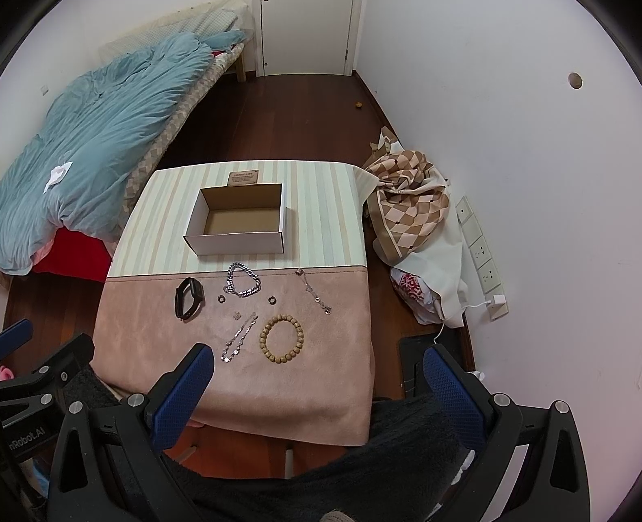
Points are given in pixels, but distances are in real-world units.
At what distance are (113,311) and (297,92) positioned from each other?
2033mm

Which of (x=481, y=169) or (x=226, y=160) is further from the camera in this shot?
(x=226, y=160)

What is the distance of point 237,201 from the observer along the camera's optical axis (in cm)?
49.9

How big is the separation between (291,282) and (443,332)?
2.215 ft

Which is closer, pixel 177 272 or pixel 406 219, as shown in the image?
pixel 177 272

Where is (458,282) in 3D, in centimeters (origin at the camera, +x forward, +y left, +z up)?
(73.7, -45.2, -6.7)

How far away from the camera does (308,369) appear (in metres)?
0.37

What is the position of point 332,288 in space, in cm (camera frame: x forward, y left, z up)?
(44.5, -2.0, -4.8)

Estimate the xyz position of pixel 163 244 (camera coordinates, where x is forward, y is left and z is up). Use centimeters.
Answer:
(46.6, 34.1, 4.0)

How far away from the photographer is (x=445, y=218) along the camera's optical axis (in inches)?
32.36

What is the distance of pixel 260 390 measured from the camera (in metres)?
0.35

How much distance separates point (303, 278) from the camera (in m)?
0.45

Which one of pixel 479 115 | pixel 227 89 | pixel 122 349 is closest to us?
pixel 122 349

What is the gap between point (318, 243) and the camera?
1.600 feet

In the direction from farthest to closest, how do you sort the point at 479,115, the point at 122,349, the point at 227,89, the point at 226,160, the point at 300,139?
the point at 227,89, the point at 300,139, the point at 226,160, the point at 479,115, the point at 122,349

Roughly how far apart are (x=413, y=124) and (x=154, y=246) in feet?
4.13

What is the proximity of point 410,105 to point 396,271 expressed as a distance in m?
0.93

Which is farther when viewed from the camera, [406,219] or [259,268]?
[406,219]

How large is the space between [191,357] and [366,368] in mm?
345

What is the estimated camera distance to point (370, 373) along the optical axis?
0.38m

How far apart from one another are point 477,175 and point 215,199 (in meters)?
0.80

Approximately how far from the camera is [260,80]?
6.156 feet

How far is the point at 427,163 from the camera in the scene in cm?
97.3
